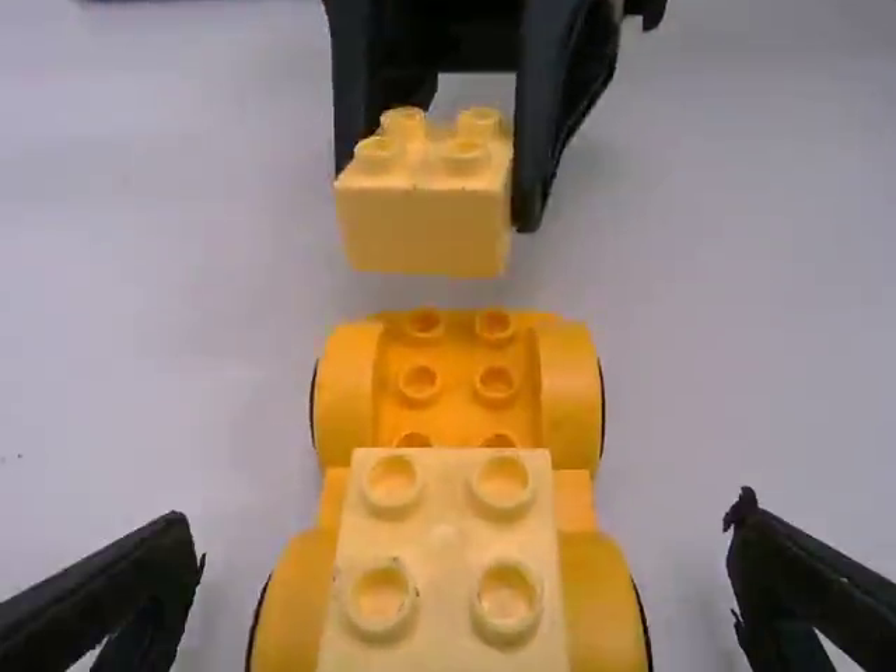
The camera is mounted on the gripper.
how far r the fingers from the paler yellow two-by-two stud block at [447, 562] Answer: It's 2.0 centimetres.
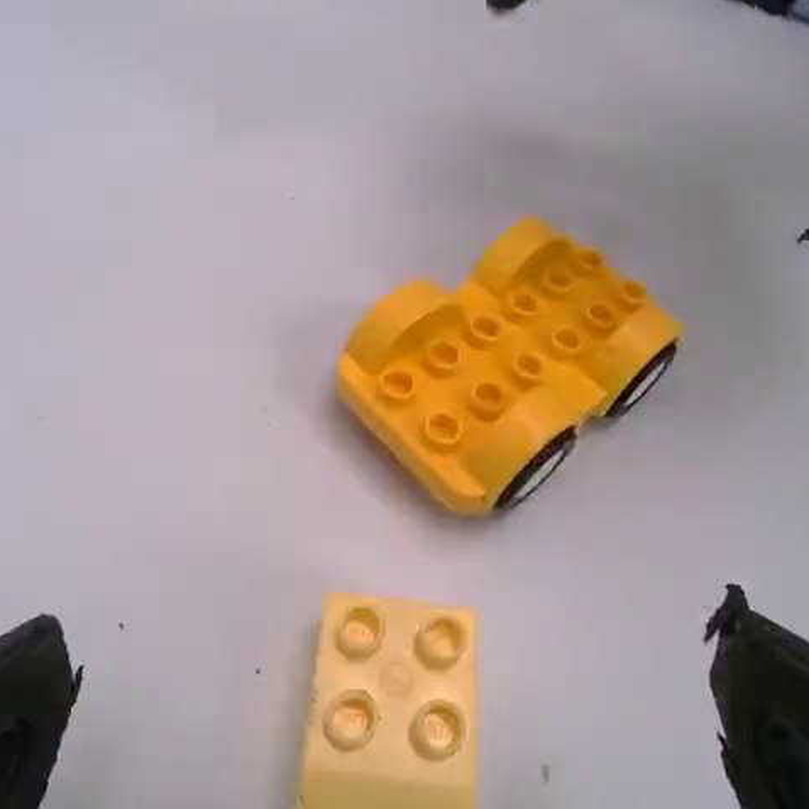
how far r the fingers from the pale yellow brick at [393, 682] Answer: It's 3.5 centimetres.
